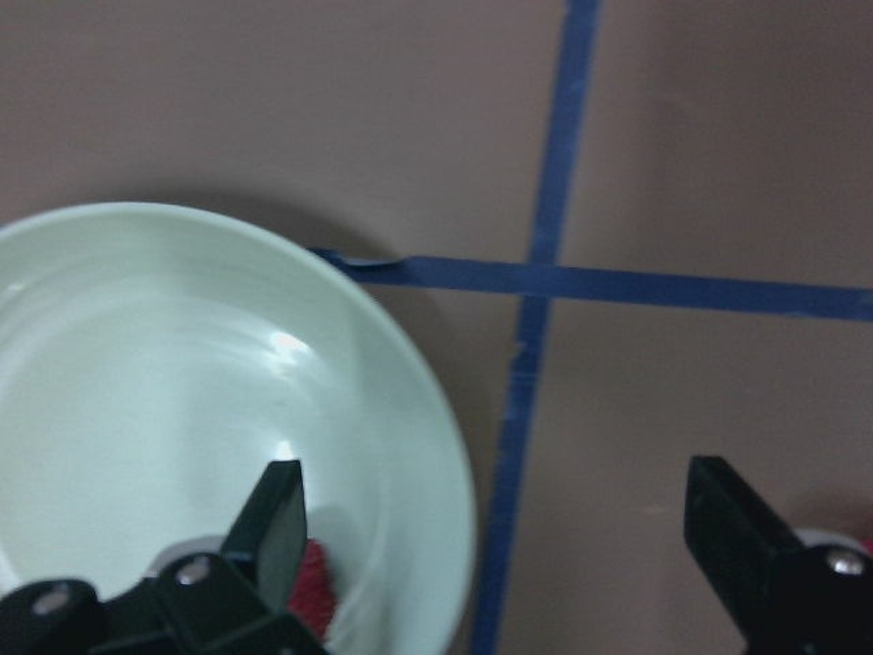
Ignoring sideways offset, the plate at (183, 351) is ahead of the fingertips along the gripper's pointing direction by 45 millimeters.
Relative to the jaws, the side-to-side position of the plate is 95 millimeters left.
